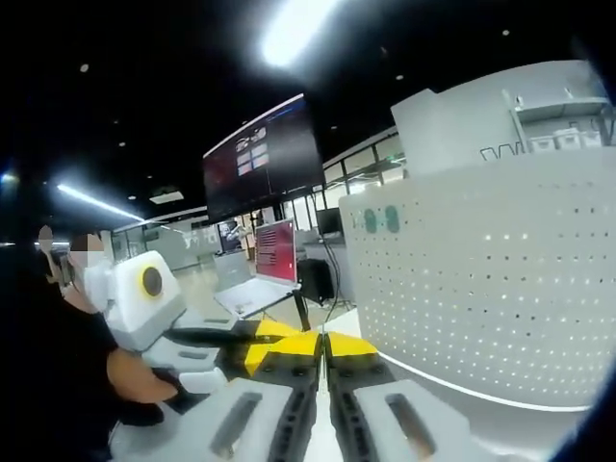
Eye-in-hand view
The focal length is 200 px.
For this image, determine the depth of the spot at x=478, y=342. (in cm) 20.0 centimeters.
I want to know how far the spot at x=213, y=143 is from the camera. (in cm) 283.1 centimeters.
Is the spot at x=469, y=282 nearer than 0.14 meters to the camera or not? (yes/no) No.
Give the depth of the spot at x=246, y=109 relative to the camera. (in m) 2.197 meters.
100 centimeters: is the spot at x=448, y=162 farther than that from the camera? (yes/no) Yes.
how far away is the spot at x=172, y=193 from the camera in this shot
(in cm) 423.1 centimeters.
